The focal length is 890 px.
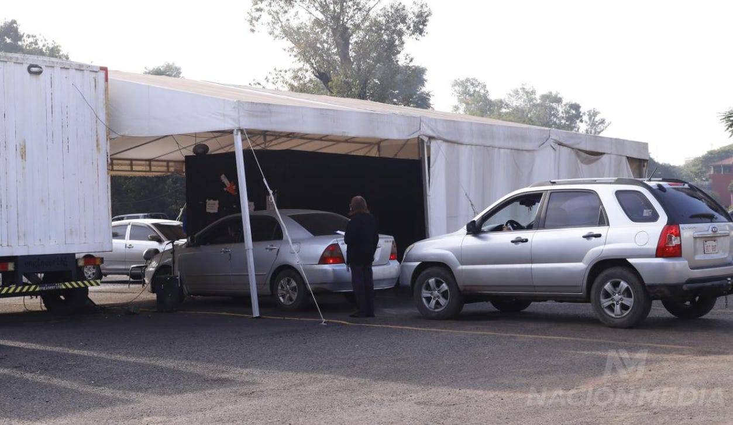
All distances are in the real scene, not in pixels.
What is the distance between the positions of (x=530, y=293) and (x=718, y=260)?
2.13 meters

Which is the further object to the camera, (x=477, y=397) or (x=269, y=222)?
(x=269, y=222)

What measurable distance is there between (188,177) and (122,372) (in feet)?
34.2

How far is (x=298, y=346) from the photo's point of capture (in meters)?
9.62

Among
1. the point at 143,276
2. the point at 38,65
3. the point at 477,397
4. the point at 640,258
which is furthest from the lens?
the point at 143,276

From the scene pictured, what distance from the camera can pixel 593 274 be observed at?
33.4 ft

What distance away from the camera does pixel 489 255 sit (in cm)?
1108

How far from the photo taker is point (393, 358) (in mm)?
8656

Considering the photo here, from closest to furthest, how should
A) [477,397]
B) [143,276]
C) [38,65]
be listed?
[477,397]
[38,65]
[143,276]

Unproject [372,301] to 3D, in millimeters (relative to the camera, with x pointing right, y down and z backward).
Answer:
(87, 1204, -12133)

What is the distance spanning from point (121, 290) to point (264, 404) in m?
12.7

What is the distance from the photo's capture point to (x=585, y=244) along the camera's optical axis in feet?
33.2

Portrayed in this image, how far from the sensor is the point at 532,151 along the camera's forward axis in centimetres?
1678

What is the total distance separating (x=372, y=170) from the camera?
1756 cm

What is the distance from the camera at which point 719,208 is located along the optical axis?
10320mm

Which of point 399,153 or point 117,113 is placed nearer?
point 117,113

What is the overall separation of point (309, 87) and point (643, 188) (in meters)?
42.0

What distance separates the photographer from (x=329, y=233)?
13211mm

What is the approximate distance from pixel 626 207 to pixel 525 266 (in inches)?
54.7

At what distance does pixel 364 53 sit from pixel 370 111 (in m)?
36.3

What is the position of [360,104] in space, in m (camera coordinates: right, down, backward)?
(-0.12, -2.26, -18.73)

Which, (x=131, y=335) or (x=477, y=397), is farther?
(x=131, y=335)

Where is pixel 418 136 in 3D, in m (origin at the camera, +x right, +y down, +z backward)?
(0.83, -1.21, -14.28)
